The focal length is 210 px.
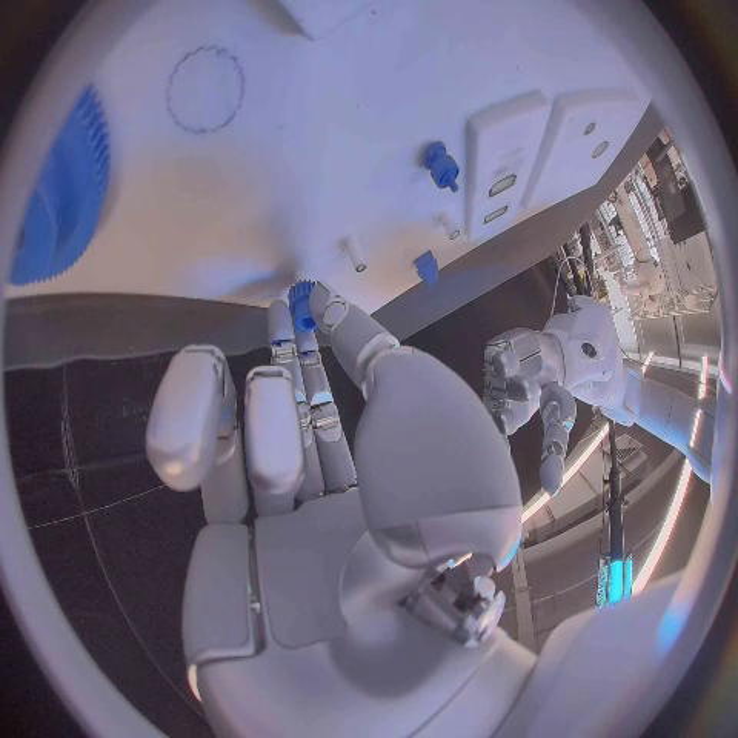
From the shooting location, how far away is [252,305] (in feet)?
0.46

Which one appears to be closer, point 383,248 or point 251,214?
point 251,214

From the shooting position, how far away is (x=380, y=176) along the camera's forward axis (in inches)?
3.50

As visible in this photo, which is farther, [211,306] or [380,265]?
[380,265]

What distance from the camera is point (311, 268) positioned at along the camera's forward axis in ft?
0.45

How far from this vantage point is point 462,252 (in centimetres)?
21.6

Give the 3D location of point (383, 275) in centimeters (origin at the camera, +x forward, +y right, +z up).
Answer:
(19.9, 2.2, 7.5)

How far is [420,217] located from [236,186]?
0.12m

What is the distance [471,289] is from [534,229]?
0.20 metres

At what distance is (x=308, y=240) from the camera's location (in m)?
0.11

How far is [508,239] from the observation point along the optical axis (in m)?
0.22

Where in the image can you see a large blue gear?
(62, 185)

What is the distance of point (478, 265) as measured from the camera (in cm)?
28.3

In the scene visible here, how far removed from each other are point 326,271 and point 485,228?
0.15m

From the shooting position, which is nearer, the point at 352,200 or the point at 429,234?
the point at 352,200

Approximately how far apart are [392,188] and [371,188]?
0.045 feet

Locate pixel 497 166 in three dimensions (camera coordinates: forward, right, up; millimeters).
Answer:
(89, 85, 102)

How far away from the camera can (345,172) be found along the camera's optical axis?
80 millimetres
